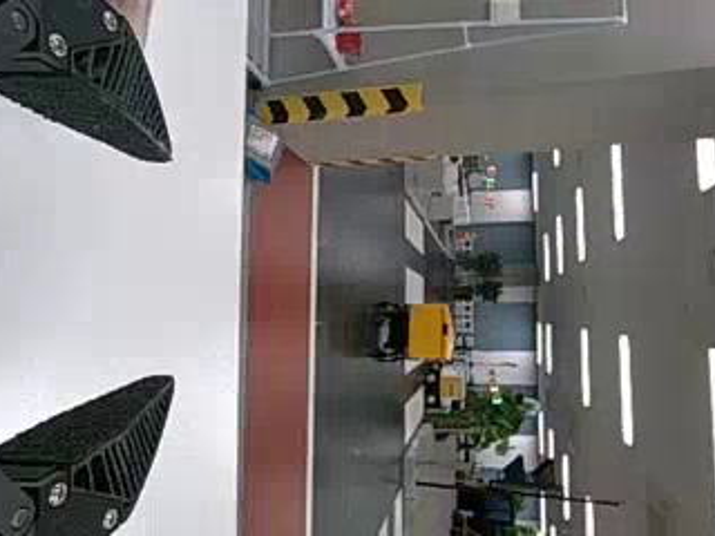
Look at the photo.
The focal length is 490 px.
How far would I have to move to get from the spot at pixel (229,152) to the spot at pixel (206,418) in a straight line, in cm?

27.2

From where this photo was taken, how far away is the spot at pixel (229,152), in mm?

515

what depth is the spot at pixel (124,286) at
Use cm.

36.5

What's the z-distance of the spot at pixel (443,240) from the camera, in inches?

469.7

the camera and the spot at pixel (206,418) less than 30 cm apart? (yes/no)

No

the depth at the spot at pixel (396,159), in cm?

289.5

